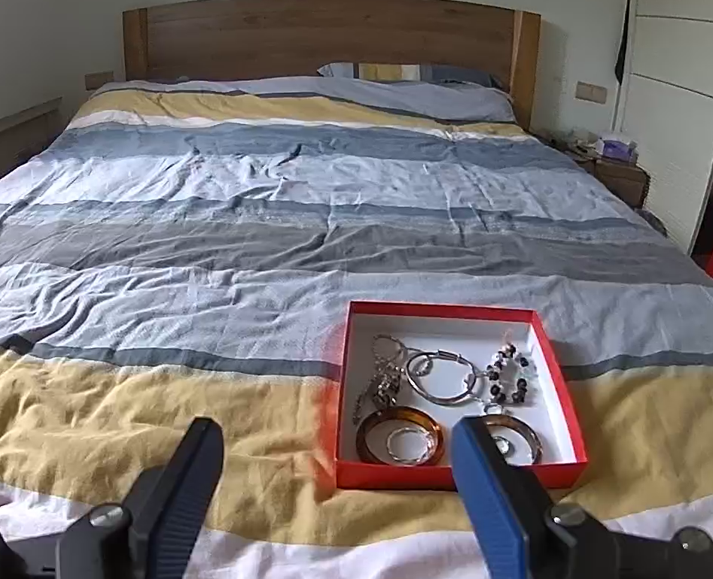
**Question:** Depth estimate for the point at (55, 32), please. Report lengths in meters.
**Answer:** 1.679 m

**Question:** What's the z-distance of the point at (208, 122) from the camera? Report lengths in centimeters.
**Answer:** 141.4 cm

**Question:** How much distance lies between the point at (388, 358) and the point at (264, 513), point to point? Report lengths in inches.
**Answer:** 8.2 in

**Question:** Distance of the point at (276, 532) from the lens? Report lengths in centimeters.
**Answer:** 29.6 cm

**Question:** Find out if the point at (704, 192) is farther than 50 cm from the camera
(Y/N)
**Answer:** Y

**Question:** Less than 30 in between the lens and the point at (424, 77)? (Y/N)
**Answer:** N

